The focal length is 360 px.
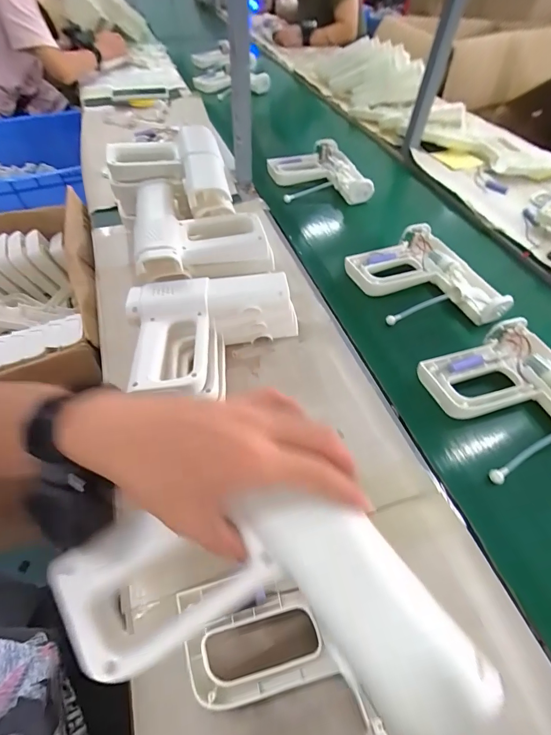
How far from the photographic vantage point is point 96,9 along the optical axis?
4.788ft

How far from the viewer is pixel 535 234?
72.0 centimetres

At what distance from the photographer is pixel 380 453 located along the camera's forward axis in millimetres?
426

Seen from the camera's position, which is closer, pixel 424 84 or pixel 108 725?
pixel 108 725

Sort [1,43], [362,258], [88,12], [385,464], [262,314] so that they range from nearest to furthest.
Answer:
[385,464], [262,314], [362,258], [1,43], [88,12]

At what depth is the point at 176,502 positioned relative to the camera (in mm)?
205

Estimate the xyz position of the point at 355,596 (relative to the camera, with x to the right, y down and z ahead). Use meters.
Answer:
(0.046, 0.133, 0.213)

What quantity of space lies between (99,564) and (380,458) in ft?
0.99

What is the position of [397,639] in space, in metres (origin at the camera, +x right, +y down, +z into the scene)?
(0.066, 0.148, 0.199)

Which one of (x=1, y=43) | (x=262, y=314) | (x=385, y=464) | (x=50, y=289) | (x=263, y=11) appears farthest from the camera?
(x=263, y=11)

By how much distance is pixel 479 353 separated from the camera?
512 mm

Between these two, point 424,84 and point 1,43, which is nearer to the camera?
point 424,84

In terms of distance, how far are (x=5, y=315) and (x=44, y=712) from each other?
59.3 centimetres

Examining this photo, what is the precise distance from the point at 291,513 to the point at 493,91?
71.25 inches

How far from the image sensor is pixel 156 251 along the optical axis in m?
0.47

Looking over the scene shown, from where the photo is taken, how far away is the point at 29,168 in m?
1.08

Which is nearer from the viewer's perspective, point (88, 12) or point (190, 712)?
point (190, 712)

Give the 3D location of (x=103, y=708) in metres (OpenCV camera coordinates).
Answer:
(-0.212, 0.422, 0.452)

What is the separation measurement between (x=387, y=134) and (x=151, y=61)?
99.8 centimetres

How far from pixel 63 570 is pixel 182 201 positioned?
589 mm

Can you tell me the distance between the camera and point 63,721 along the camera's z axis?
0.32m

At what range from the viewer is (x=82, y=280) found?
1.932 feet

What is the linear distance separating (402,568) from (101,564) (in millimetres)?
187
